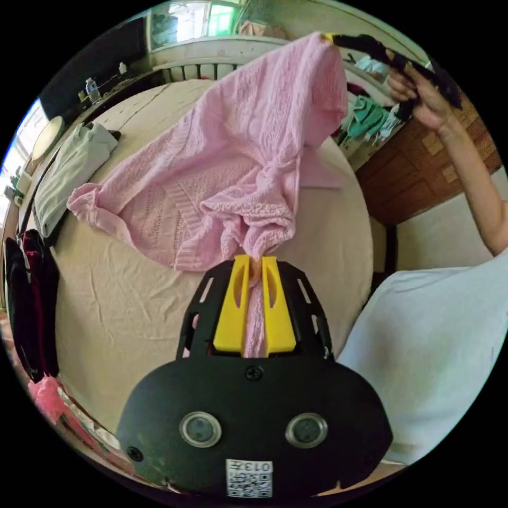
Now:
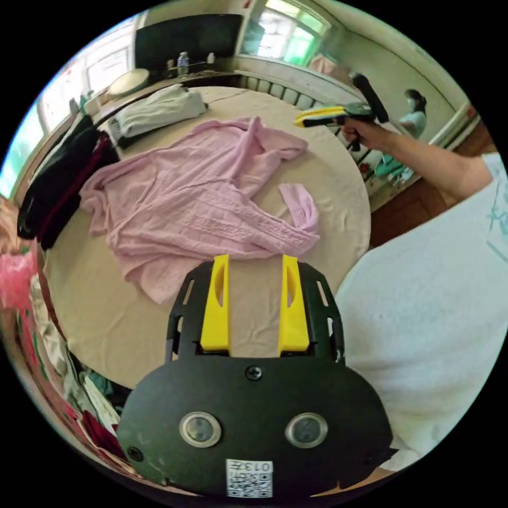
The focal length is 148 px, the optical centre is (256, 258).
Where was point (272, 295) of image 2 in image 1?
hidden
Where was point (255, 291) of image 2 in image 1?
hidden
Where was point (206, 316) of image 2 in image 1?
moved
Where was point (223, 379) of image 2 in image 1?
on the gripper
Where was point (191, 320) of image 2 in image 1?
on the gripper
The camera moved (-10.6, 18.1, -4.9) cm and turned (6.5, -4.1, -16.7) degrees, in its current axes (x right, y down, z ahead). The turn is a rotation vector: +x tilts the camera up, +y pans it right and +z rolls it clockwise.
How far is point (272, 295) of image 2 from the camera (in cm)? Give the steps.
Same point in image 1: hidden, so can't triangulate
Depth by eye ≈ 22.8 cm
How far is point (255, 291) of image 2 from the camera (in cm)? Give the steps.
Same point in image 1: hidden, so can't triangulate
Depth by eye ≈ 22.5 cm
